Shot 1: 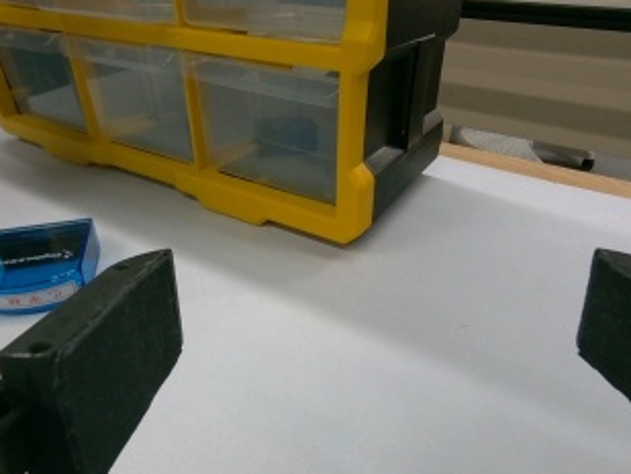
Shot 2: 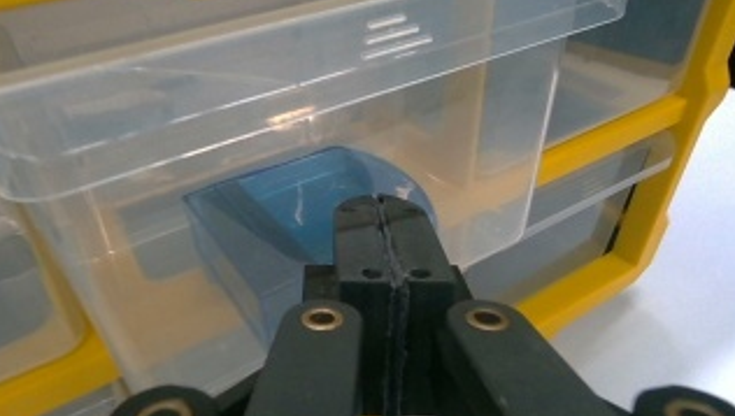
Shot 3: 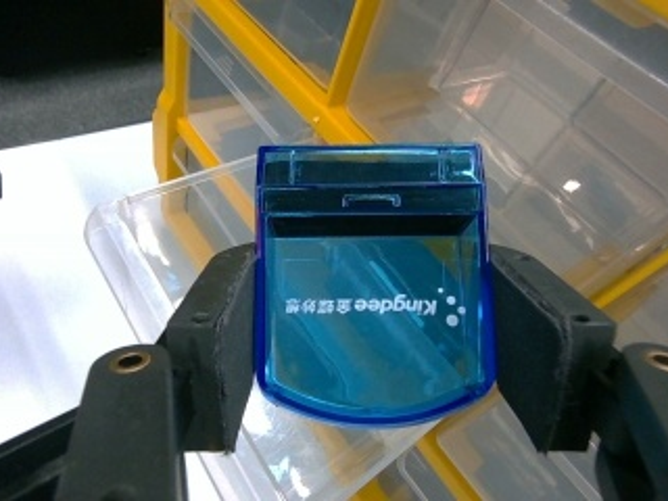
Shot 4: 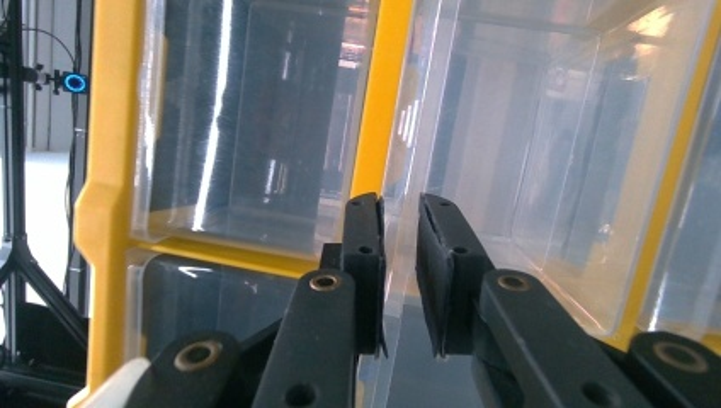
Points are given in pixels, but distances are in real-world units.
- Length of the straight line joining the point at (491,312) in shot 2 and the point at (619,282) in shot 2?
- 9.2 in
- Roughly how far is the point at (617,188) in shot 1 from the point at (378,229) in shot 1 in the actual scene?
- 10.4 in
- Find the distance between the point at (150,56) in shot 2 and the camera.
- 2.6 in
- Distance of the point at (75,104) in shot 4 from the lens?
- 50.8 in
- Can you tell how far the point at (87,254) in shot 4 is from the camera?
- 5.3 in
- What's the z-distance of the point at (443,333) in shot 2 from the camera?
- 3.0 in
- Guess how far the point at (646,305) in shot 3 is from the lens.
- 4.9 in
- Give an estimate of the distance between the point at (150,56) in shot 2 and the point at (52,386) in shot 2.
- 3.9 in
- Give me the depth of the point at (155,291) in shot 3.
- 5.4 in
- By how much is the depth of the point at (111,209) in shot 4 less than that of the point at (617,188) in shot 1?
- 10.6 in
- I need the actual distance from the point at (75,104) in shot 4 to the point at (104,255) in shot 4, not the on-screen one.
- 59.7 in
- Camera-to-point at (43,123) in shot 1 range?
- 16.3 in
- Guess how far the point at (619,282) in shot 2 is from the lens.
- 11.0 in
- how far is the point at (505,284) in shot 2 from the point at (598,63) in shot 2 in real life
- 4.1 in
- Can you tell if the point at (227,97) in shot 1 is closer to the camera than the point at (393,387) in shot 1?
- no
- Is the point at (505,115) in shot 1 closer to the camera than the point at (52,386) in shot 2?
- no
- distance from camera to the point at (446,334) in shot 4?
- 3.2 in
